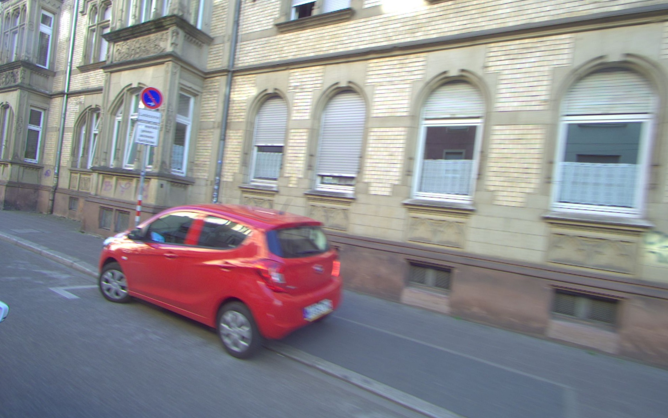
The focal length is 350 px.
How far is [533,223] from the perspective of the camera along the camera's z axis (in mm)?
5356

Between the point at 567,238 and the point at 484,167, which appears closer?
the point at 567,238

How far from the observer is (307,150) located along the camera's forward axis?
768 centimetres

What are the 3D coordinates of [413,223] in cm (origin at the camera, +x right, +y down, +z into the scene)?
(145, 26, 638)

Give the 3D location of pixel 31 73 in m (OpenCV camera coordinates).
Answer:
(-11.77, -5.06, 13.81)

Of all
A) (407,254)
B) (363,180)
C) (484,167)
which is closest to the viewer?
(484,167)

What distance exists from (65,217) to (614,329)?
16241 mm

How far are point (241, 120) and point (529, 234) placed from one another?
681 centimetres

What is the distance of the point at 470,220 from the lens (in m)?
5.84

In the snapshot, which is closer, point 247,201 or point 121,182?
point 247,201

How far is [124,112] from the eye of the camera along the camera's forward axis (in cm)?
971

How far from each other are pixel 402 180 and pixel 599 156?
692cm

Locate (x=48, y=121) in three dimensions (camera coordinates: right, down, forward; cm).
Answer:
(-1159, -340, 1438)

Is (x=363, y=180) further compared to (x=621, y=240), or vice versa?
(x=363, y=180)

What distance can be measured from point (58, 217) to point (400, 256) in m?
13.6

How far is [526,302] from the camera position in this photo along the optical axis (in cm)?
524

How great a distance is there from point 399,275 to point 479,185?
2016mm

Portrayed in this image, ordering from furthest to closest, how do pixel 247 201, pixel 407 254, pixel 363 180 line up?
pixel 247 201
pixel 363 180
pixel 407 254

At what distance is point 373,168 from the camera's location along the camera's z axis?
22.4 feet

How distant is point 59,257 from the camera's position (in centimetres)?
686

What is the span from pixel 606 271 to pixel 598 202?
101 cm

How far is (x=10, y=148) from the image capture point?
556 inches

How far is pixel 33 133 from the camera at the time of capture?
16.0 meters
